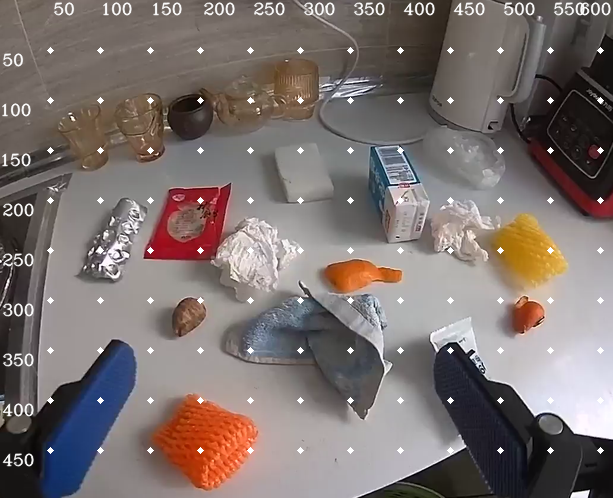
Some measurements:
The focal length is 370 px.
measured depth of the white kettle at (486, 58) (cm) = 46.8
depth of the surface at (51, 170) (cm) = 50.9
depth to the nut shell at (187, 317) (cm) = 33.1
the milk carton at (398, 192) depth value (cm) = 38.5
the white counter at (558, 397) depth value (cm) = 29.7
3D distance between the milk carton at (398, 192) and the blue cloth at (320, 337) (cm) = 17.6
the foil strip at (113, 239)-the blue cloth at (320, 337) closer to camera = blue cloth
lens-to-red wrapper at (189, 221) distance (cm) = 43.2
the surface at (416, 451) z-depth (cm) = 27.6
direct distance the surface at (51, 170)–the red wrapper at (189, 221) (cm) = 32.0
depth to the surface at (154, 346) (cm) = 33.5
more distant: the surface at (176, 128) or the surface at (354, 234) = surface at (176, 128)
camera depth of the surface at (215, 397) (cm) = 30.5
